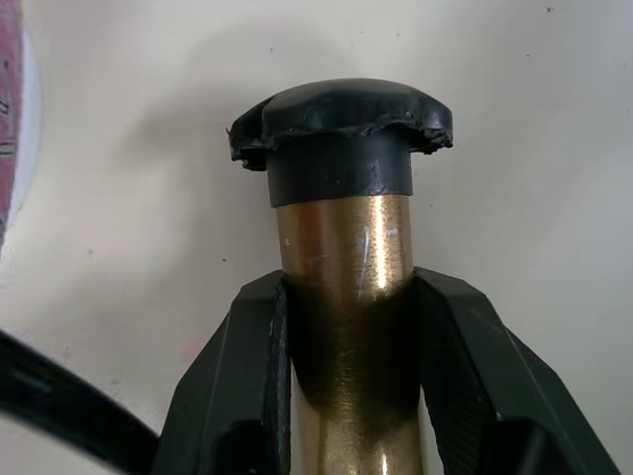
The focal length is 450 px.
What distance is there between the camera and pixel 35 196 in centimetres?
10.6

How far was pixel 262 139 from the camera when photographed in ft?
0.264

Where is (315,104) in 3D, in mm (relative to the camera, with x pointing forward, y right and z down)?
(74, 0, -22)

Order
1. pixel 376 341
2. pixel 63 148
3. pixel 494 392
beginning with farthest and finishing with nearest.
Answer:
1. pixel 63 148
2. pixel 376 341
3. pixel 494 392

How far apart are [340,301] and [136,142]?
0.218ft

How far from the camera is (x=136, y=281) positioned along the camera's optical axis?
110 mm

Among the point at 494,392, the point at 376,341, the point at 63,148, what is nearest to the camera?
the point at 494,392

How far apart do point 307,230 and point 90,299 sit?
6.2 centimetres

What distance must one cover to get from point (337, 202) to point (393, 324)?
0.97 inches

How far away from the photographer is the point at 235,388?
62mm

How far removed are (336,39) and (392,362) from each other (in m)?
0.082

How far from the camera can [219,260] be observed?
0.367 ft

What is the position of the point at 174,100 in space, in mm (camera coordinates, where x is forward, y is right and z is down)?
(111, -35, -34)

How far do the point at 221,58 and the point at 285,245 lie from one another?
0.183ft

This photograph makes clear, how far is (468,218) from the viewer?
0.384 ft

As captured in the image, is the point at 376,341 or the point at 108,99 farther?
the point at 108,99

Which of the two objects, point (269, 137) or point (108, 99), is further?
point (108, 99)

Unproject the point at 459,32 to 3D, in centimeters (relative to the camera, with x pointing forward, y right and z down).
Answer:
(12.1, 3.9, -5.5)

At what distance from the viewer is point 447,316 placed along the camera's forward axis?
0.240 feet

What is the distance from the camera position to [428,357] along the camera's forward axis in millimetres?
83

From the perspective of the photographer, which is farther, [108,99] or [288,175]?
[108,99]

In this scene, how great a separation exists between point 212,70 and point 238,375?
8.0 cm

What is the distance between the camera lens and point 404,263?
3.36 inches
